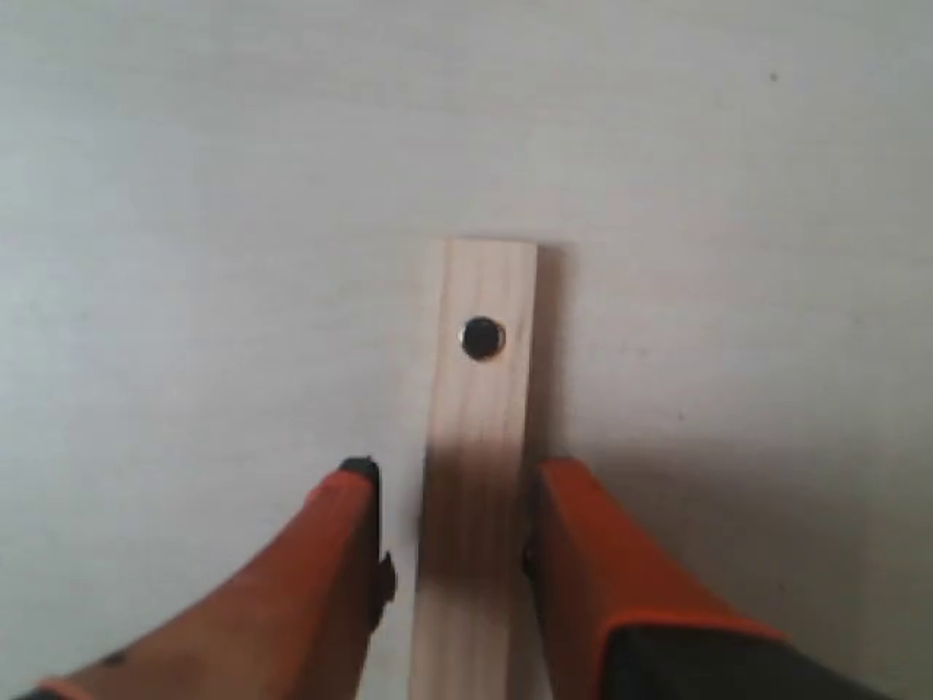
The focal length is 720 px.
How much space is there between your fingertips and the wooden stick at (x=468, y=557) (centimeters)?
0.8 cm
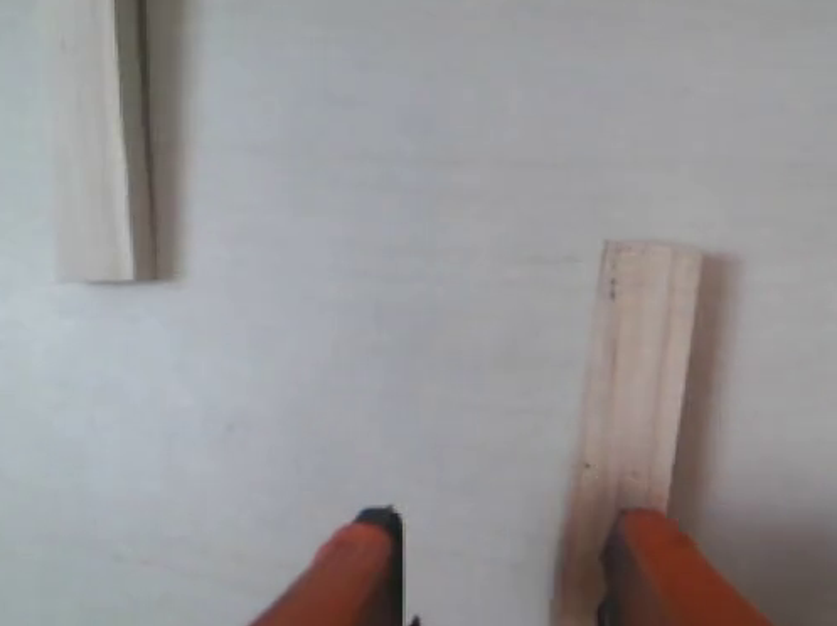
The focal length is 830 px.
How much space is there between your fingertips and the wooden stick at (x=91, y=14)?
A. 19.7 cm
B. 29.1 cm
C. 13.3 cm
C
